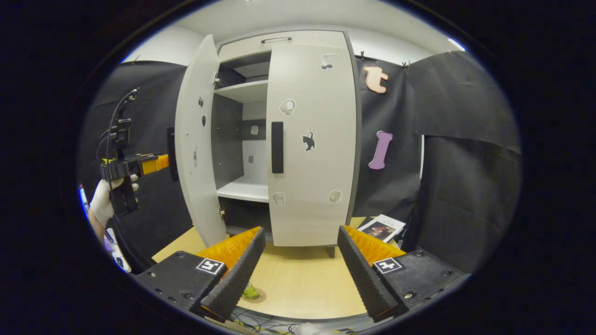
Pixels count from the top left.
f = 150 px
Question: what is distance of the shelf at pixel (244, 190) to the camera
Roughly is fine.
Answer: It's about 56 cm away.

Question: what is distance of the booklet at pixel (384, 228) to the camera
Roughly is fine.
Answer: It's about 61 cm away.

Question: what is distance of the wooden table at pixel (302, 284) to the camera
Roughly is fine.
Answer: It's about 38 cm away.

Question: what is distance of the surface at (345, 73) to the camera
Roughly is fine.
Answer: It's about 34 cm away.

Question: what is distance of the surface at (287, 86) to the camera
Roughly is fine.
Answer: It's about 35 cm away.

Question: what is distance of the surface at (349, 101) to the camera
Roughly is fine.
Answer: It's about 37 cm away.

